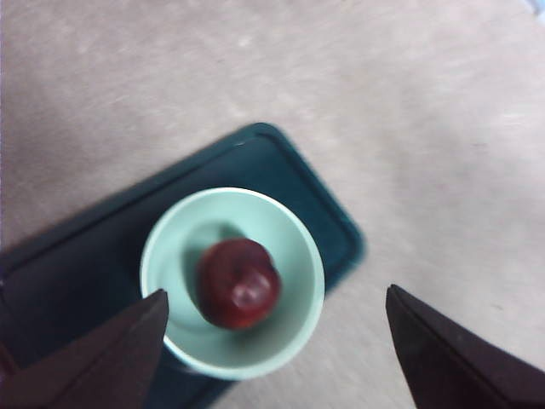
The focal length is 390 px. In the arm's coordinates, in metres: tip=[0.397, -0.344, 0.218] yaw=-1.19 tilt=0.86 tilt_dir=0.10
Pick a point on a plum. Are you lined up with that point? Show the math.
Plum: pixel (239, 284)
Where the gripper would land if lowered vertically: (201, 355)
Error right in the image ≈ 0.013 m
Error up in the image ≈ 0.039 m
Image right, in the arm's axes = (cos(yaw), sin(yaw)) = (cos(-1.19), sin(-1.19)) = (0.372, -0.928)
Image up, in the arm's axes = (-sin(yaw), cos(yaw)) = (0.928, 0.372)
Move = error right × image right + error up × image up = 0.013 × (0.372, -0.928) + 0.039 × (0.928, 0.372) = (0.041, 0.002) m
Target = tip + move = (0.397, -0.344) + (0.041, 0.002) = (0.438, -0.342) m
Distance to move = √(0.041² + 0.002²) = 0.041 m
Lined up (within 0.02 m)? 0.041 ≥ 0.02, so no
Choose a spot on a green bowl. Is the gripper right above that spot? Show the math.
Green bowl: pixel (294, 342)
Where the gripper would land if lowered vertically: (201, 355)
Error right in the image ≈ 0.054 m
Error up in the image ≈ 0.004 m
Image right, in the arm's axes = (cos(yaw), sin(yaw)) = (cos(-1.19), sin(-1.19)) = (0.372, -0.928)
Image up, in the arm's axes = (-sin(yaw), cos(yaw)) = (0.928, 0.372)
Move = error right × image right + error up × image up = 0.054 × (0.372, -0.928) + 0.004 × (0.928, 0.372) = (0.024, -0.049) m
Target = tip + move = (0.397, -0.344) + (0.024, -0.049) = (0.421, -0.393) m
Distance to move = √(0.024² + (-0.049)²) = 0.055 m
Lined up (within 0.02 m)? 0.055 ≥ 0.02, so no
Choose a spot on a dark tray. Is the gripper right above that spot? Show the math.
Dark tray: pixel (51, 282)
Where the gripper would land if lowered vertically: (201, 355)
Error right in the image ≈ -0.107 m
Error up in the image ≈ 0.043 m
Image right, in the arm's axes = (cos(yaw), sin(yaw)) = (cos(-1.19), sin(-1.19)) = (0.372, -0.928)
Image up, in the arm's axes = (-sin(yaw), cos(yaw)) = (0.928, 0.372)
Move = error right × image right + error up × image up = -0.107 × (0.372, -0.928) + 0.043 × (0.928, 0.372) = (0.000, 0.115) m
Target = tip + move = (0.397, -0.344) + (0.000, 0.115) = (0.397, -0.229) m
Distance to move = √(0.000² + 0.115²) = 0.115 m
Lined up (within 0.02 m)? 0.115 ≥ 0.02, so no
